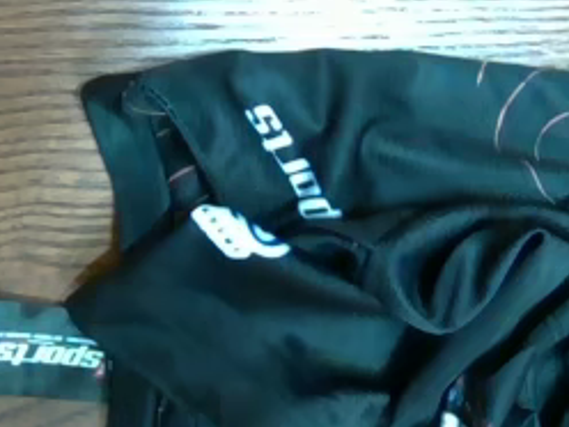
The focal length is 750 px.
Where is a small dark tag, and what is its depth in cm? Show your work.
Location: (28, 356)
Edges: (32, 396), (36, 304)
Apparent size = √((36 - 32)² + (396 - 304)²) = 92 px
Physical size ≈ 2.9 cm
Depth = focal length × physical size / apparent size = 750 × 2.9 / 92 = 23.6 cm
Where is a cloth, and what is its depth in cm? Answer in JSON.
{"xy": [505, 299], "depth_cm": 22.2}
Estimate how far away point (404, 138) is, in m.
0.221
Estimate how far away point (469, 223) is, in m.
0.223
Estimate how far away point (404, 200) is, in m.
0.225
